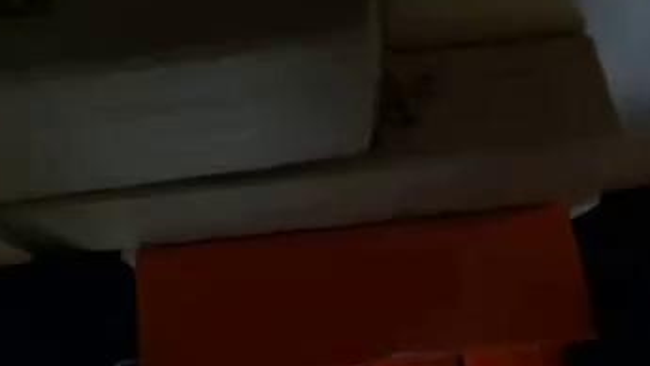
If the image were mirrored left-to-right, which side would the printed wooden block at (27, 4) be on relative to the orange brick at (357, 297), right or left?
right
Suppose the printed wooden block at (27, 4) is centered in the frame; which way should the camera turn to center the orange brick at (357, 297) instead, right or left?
right
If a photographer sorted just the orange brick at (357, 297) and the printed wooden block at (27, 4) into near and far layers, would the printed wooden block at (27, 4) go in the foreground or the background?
the foreground
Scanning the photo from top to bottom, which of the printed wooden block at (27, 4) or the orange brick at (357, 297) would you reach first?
the printed wooden block
